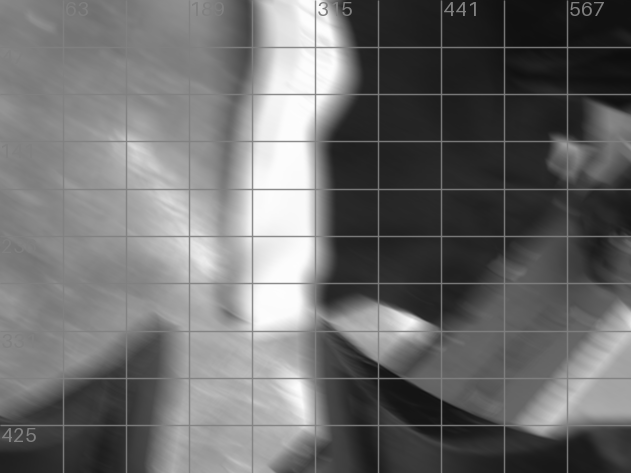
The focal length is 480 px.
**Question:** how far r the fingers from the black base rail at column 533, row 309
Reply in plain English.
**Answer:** Straight-line range from the fingertips to the black base rail at column 533, row 309: 245 millimetres.

